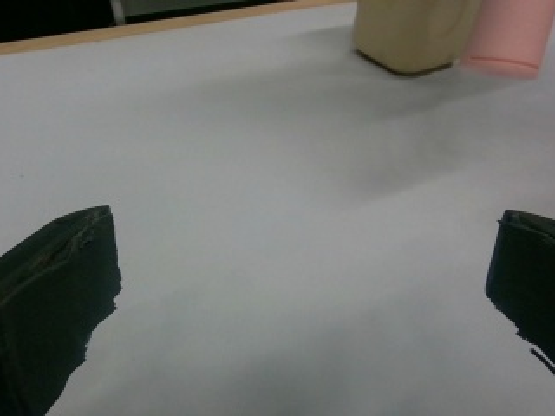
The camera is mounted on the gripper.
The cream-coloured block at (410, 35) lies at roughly 30 cm from the camera.
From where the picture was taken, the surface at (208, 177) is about 22 cm away.
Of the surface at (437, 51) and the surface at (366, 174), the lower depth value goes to the surface at (366, 174).
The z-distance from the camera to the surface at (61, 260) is 7 cm.
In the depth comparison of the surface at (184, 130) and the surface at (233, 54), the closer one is the surface at (184, 130).
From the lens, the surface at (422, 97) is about 30 cm away.
